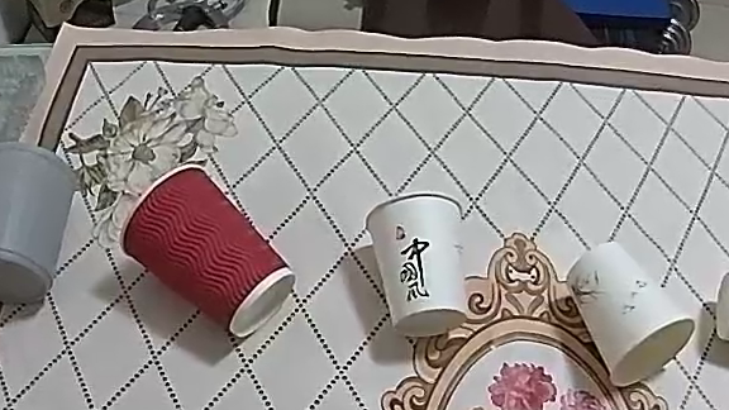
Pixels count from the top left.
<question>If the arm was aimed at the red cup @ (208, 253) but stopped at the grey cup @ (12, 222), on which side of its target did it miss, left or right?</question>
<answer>Left</answer>
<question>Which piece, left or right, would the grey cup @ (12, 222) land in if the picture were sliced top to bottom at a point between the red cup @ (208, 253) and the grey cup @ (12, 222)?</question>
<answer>Left</answer>
